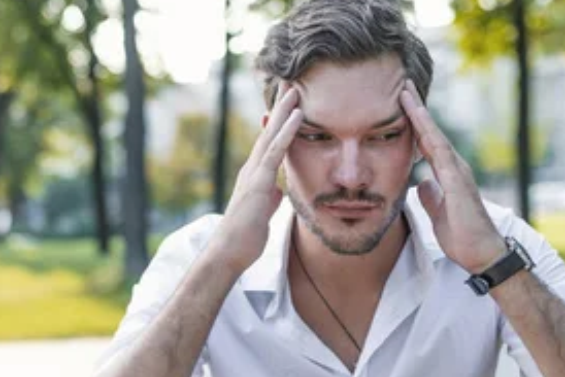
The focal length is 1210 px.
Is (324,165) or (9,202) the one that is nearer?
(324,165)

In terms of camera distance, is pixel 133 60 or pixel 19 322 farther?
pixel 133 60

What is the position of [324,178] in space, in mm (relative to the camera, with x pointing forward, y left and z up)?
(2496, -86, 21)

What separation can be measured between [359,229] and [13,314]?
16160 millimetres

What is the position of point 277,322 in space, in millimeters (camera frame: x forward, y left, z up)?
(2556, 11, -283)

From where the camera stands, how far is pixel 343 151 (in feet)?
8.07

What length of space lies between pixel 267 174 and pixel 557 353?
0.66 meters

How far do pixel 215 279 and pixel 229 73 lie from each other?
108 ft

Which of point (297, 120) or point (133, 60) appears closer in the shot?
point (297, 120)

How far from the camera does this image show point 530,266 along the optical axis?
2420 millimetres

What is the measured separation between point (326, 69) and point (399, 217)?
38 cm

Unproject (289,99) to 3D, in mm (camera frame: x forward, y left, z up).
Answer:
(2476, -14, 180)

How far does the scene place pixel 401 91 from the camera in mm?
2497

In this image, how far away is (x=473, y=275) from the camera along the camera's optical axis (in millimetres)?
2427

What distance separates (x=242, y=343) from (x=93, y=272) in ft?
77.8

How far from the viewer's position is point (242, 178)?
8.21ft

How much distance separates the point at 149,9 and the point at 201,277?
3267cm

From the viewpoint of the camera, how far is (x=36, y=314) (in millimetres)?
17820

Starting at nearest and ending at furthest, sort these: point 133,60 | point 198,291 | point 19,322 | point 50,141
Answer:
point 198,291, point 19,322, point 133,60, point 50,141

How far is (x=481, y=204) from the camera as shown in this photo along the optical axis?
2.48 meters

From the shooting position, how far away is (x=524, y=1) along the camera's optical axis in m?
31.8

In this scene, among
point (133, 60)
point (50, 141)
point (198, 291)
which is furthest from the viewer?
point (50, 141)

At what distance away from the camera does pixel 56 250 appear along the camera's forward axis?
41.2 metres
